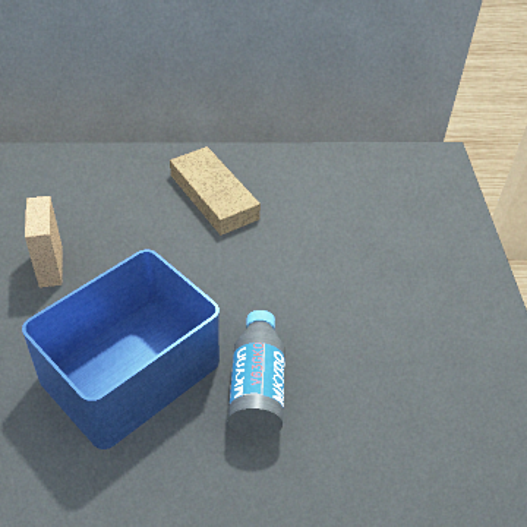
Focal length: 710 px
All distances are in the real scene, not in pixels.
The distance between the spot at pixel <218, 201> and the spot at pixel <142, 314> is 18.4 cm.
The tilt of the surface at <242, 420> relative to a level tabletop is 90 degrees.
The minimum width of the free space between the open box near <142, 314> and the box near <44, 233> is 8.8 cm.
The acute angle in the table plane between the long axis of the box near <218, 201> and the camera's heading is 35 degrees.
